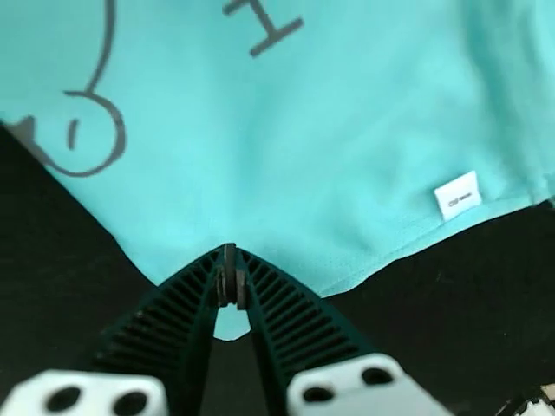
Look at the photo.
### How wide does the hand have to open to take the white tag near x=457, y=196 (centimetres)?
1.6 centimetres

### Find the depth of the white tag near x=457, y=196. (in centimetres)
15.4 centimetres

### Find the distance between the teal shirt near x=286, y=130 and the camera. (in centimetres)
14.4 centimetres

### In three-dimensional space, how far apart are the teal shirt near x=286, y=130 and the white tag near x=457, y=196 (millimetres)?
71 millimetres

